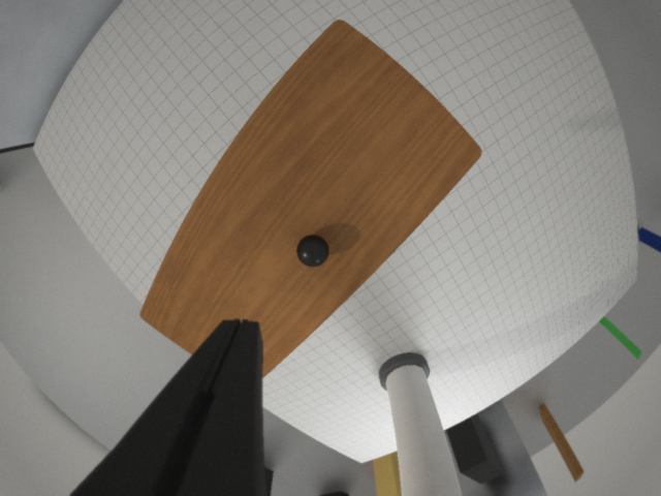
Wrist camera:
camera distance difference the surface at (466, 488) vs the ball at (312, 250): 93.8 centimeters
the surface at (431, 488) vs the surface at (232, 162) farther: The surface at (232, 162)
the surface at (291, 463) z distance from camera: 191.9 centimeters
measured depth of the surface at (127, 32): 23.1 centimeters
